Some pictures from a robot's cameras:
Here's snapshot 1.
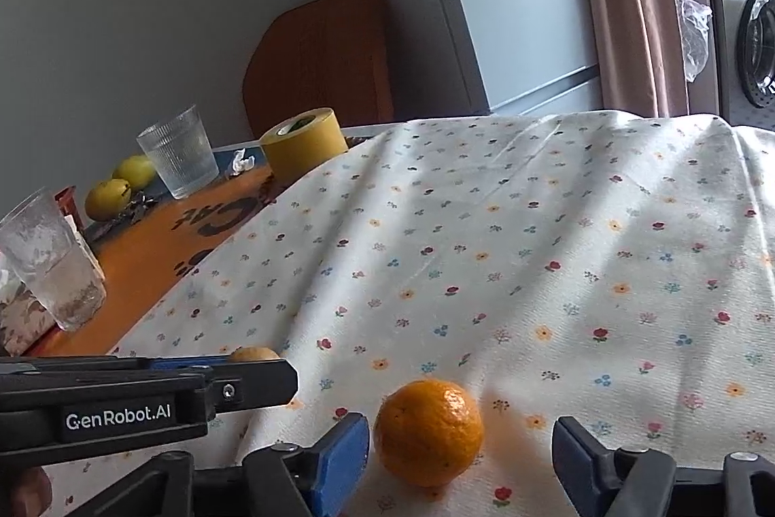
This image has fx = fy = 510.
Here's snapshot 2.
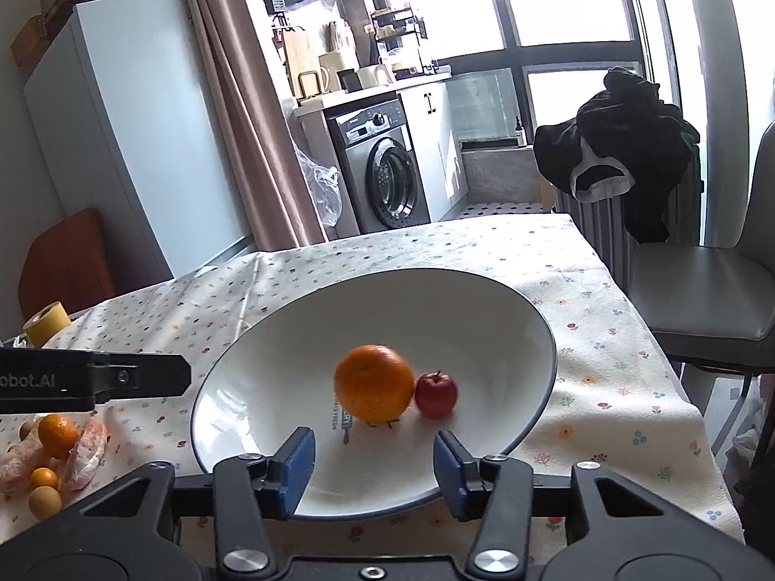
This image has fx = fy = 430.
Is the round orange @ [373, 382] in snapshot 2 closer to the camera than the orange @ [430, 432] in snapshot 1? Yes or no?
no

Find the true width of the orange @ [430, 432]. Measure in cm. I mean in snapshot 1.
4.0

